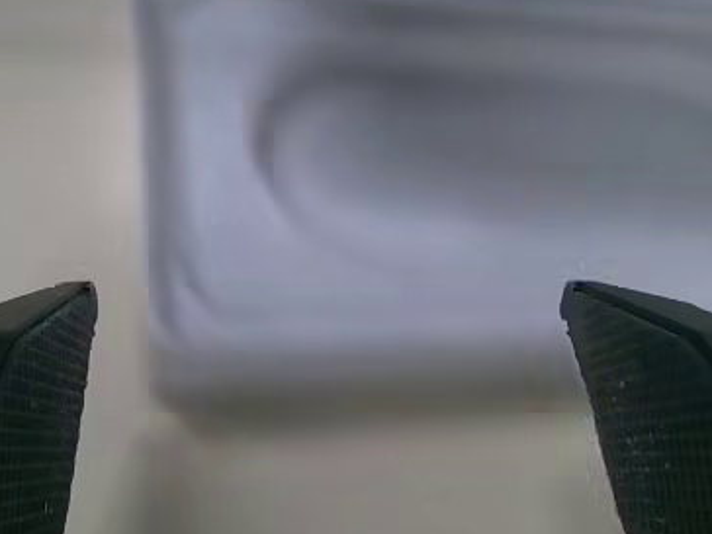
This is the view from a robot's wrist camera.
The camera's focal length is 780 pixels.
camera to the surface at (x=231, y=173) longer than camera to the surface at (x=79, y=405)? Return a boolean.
True

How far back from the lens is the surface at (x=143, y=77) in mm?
161

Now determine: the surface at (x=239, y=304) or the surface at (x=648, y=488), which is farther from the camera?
surface at (x=239, y=304)

